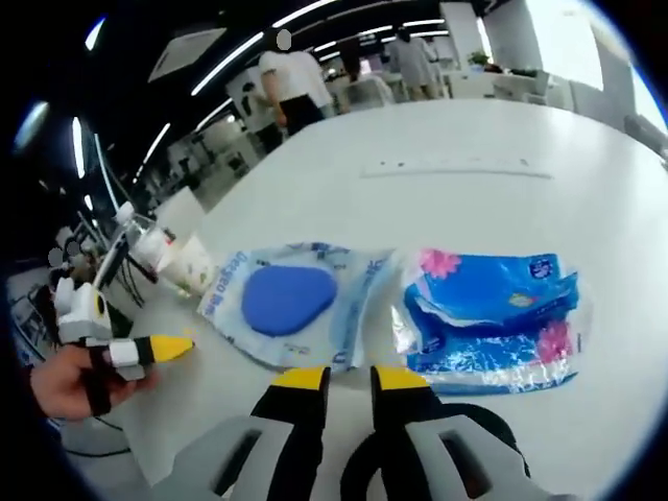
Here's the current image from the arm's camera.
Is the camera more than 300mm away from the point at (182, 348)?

No.

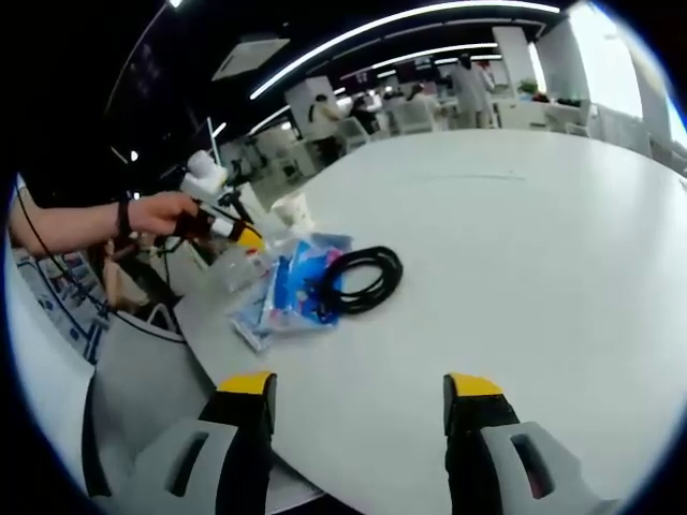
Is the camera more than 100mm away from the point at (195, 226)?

Yes.

